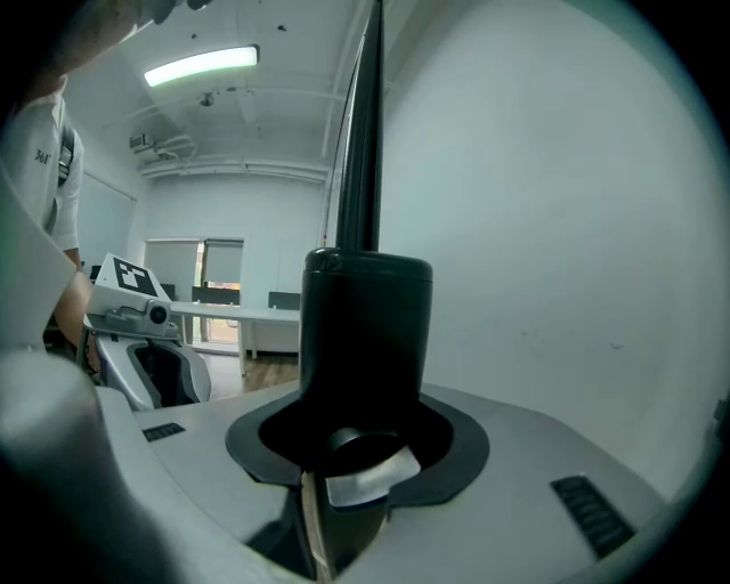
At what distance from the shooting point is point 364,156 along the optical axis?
6.9 cm

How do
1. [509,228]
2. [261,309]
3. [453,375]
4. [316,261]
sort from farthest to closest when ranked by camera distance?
1. [261,309]
2. [453,375]
3. [509,228]
4. [316,261]

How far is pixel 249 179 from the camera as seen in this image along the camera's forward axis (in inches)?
82.53

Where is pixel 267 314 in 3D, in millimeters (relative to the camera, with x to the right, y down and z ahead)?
(-1166, 266, 1925)

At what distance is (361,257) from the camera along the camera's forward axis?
0.066m

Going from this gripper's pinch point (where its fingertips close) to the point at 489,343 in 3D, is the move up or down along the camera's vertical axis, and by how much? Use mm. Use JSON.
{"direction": "down", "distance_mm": 105}

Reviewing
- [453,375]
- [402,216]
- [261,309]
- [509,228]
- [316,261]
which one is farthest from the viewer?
[261,309]

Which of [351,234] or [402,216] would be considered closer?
[351,234]

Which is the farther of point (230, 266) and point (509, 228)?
point (230, 266)

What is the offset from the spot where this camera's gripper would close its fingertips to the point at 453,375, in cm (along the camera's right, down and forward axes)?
(33.6, 25.4, 44.9)

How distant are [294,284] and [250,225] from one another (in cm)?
113.1

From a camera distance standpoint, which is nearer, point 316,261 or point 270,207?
point 316,261

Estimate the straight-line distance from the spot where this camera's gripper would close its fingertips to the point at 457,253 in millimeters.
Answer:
630

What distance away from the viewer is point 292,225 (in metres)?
2.396

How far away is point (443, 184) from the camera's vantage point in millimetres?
649

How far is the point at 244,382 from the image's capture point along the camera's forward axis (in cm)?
157.9

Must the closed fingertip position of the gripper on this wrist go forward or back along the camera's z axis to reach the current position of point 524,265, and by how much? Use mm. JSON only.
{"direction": "forward", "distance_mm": 254}

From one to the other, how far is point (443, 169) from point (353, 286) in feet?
2.875

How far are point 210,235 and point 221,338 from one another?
1642 mm

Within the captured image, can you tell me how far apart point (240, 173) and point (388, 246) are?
277.7 centimetres

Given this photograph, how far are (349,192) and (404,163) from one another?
120.2 centimetres

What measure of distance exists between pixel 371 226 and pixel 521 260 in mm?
519

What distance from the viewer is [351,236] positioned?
0.236 ft

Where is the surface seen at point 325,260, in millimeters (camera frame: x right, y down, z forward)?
(-15, -13, 68)

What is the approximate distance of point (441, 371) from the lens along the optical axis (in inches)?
23.86

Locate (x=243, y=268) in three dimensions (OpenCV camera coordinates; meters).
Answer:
(-1.734, -0.343, 2.185)

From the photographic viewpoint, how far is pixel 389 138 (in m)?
1.208
